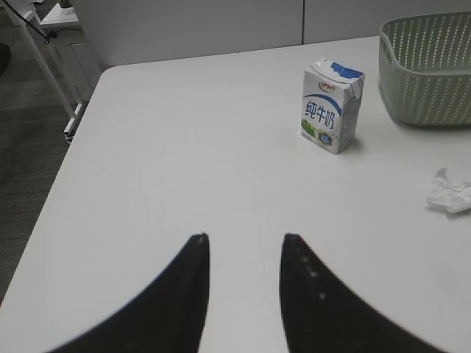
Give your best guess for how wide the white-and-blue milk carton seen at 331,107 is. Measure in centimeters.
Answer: 6.9 cm
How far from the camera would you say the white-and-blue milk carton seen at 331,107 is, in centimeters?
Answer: 42.4 cm
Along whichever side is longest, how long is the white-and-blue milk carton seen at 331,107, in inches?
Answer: 4.3 in
